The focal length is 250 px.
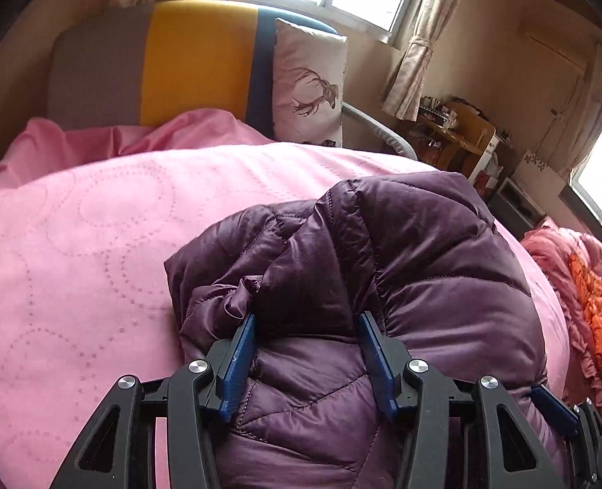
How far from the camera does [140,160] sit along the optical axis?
0.876 feet

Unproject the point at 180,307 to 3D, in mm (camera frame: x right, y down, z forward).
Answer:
(-72, 37, 136)

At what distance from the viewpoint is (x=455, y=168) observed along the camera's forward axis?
185.0 cm

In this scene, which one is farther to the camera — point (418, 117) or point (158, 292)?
point (418, 117)

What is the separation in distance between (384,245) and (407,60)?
178.9cm

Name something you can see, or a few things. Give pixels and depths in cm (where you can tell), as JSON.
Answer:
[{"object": "purple jacket", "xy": [389, 247], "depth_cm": 15.0}, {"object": "pink bed", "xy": [83, 231]}]

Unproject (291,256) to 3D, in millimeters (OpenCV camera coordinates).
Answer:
(-5, 6, 131)

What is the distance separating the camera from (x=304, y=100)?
0.796 metres

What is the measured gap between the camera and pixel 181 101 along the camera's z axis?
2.253ft

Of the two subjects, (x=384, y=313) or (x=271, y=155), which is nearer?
(x=384, y=313)

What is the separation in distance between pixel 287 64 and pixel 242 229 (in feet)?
2.780

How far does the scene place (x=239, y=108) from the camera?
80.7cm

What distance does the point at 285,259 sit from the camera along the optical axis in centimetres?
13.1

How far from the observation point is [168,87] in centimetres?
63.6

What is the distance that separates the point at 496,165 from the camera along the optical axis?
1.940 metres

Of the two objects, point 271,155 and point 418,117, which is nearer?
point 271,155

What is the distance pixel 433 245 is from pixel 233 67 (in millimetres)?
907

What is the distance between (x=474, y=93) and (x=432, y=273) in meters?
2.917
